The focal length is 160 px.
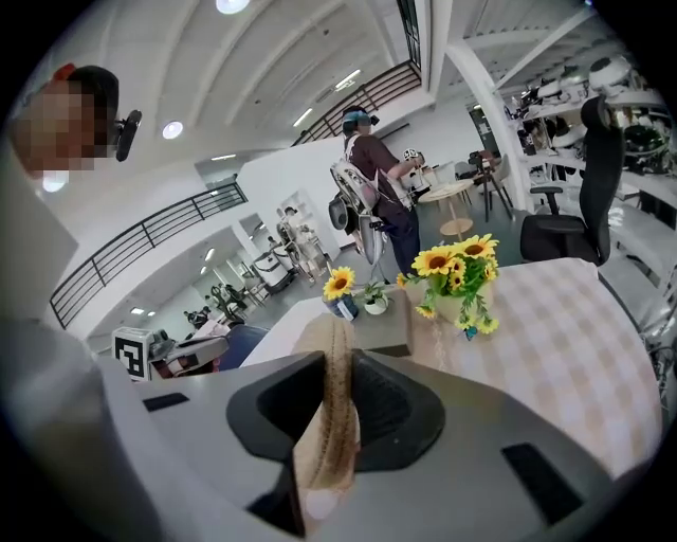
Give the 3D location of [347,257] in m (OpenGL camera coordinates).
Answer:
(0.159, 0.314, -3.510)

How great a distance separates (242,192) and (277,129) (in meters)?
4.169

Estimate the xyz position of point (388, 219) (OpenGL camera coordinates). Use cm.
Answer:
(35.5, 38.4, -111.7)

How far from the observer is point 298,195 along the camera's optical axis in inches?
136.78

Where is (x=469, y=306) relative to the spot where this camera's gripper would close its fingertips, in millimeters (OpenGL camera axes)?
(225, -5, -119)

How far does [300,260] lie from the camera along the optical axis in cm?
294.0

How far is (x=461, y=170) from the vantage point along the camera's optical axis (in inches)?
88.31

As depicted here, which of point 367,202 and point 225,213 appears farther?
point 225,213

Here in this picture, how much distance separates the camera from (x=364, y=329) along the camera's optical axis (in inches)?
14.86

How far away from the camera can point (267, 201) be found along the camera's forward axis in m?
4.042

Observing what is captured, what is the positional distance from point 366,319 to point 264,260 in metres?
3.937

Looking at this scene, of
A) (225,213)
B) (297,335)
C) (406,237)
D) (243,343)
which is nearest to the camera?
(297,335)

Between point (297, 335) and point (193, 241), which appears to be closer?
point (297, 335)

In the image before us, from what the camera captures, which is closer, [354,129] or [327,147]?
[354,129]

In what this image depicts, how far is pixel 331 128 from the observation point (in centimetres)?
373.0

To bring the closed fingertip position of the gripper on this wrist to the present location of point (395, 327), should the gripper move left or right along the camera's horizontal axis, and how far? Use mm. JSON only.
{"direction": "right", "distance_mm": 128}

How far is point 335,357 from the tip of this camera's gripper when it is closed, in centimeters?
1.1

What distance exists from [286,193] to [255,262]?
6.272 feet

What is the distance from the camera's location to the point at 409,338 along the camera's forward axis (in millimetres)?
314

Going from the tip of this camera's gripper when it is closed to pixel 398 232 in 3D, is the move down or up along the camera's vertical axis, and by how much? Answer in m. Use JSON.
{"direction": "up", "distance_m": 0.352}

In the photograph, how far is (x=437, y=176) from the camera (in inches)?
156.32

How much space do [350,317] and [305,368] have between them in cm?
30.6

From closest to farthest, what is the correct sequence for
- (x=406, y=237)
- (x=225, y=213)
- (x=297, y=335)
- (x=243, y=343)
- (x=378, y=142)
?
1. (x=297, y=335)
2. (x=243, y=343)
3. (x=378, y=142)
4. (x=406, y=237)
5. (x=225, y=213)

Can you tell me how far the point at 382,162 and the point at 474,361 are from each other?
1.100 m

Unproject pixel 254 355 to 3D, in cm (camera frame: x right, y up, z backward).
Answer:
(-38.8, -37.6, -62.7)

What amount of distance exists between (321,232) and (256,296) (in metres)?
2.472

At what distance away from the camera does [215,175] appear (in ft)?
15.830
